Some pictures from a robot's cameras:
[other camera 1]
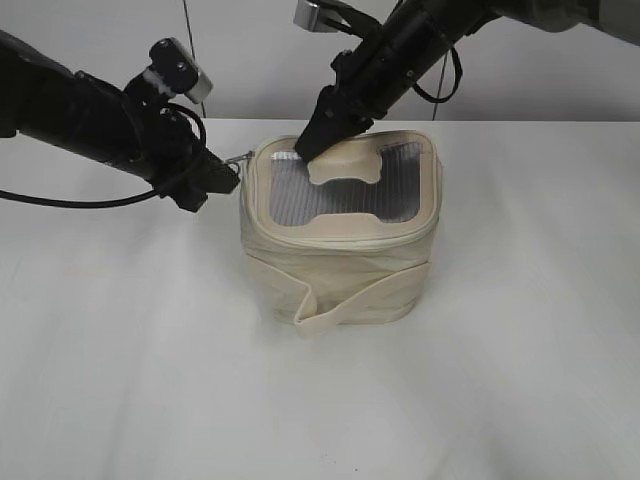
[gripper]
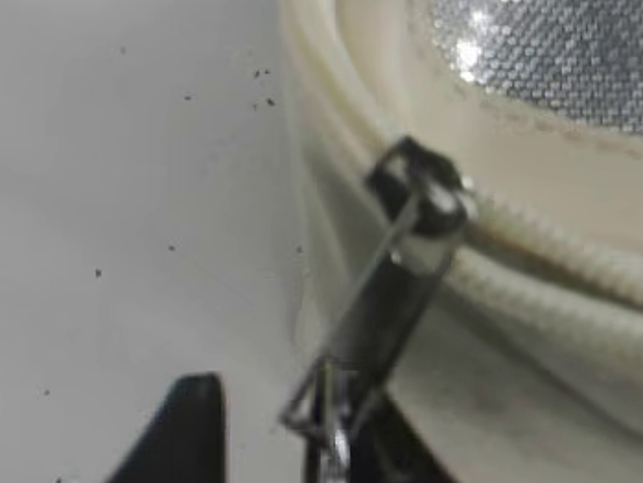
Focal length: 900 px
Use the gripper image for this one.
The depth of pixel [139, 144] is 8.0 inches.
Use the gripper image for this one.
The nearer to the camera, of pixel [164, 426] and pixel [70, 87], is pixel [164, 426].
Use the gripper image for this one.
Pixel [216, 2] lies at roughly 8.5 inches from the camera.
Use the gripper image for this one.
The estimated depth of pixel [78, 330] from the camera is 7.4 inches.
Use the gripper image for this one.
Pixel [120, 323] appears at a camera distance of 7.5 inches.
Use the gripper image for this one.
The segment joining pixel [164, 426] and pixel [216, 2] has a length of 5.5 inches.
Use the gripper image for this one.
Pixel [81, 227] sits 7.8 inches from the camera.
